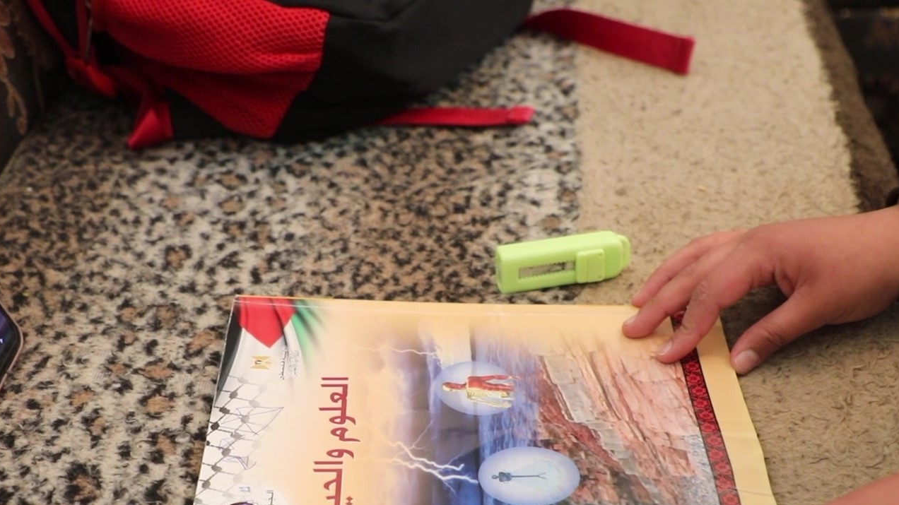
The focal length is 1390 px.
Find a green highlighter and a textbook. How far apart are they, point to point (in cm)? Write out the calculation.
Green highlighter: at (561, 260), depth: about 75.3 cm
Textbook: at (476, 443), depth: about 65.8 cm
Difference across the image: about 10.9 cm
Depth difference = 75.3 - 65.8 = 9.5 cm
Total distance = sqrt(difference across the image^2 + depth difference^2) = sqrt(10.9^2 + 9.5^2) = 14.5 cm
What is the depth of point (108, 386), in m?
0.70
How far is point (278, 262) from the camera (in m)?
0.78
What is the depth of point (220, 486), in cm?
64.1
